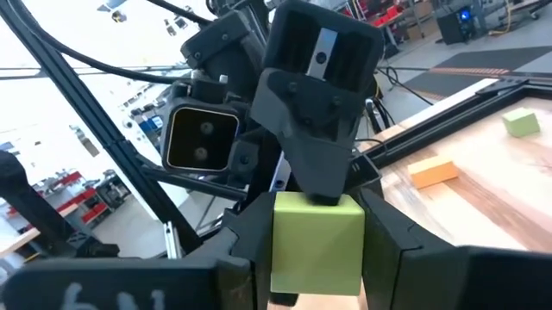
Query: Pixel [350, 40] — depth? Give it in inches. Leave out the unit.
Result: 5.8
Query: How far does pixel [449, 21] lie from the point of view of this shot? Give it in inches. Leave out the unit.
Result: 155.7
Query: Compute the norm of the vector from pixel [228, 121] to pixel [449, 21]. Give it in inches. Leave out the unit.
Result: 192.9
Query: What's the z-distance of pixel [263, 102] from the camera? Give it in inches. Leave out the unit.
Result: 5.6
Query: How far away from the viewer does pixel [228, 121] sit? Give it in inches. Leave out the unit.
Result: 7.3
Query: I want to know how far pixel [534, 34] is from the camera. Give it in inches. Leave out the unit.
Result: 115.6
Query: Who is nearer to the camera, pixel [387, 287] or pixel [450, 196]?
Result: pixel [387, 287]
